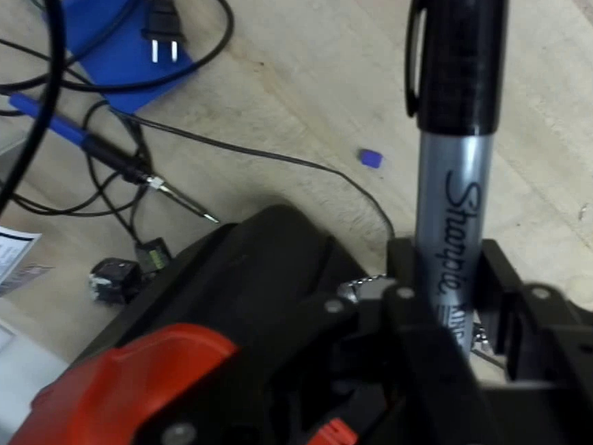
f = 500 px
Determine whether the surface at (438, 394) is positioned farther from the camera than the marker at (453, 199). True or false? False
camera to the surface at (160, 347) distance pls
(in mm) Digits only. 278
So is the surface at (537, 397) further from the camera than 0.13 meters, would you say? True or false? False
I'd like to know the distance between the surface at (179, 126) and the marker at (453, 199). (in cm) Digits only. 30.6
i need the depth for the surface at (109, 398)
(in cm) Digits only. 26.5
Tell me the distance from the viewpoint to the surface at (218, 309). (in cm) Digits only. 29.6
